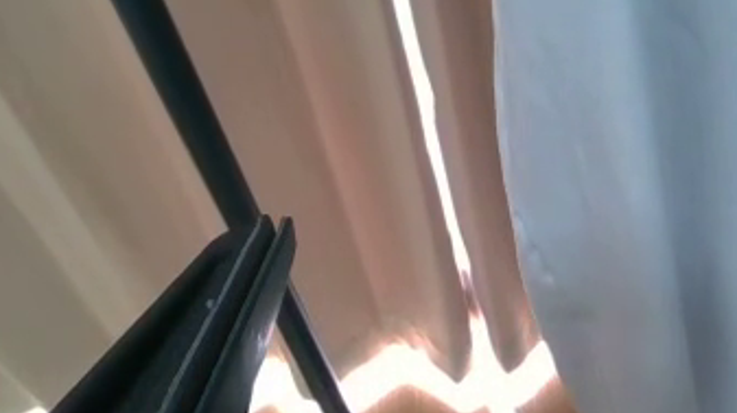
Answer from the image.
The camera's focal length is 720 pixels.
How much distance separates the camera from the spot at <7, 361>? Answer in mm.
The spot at <7, 361> sits about 1002 mm away.
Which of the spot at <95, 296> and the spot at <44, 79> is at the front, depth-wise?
It looks like the spot at <44, 79> is nearer.
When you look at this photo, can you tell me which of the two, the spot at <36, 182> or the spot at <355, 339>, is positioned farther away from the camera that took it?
Probably the spot at <355, 339>.
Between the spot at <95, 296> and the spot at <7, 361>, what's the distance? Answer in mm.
Estimated: 155 mm.
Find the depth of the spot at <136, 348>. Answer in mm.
That's 116 mm.
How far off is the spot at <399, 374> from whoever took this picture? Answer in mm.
1025 mm, roughly.
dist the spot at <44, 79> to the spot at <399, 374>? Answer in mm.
My estimate is 570 mm.
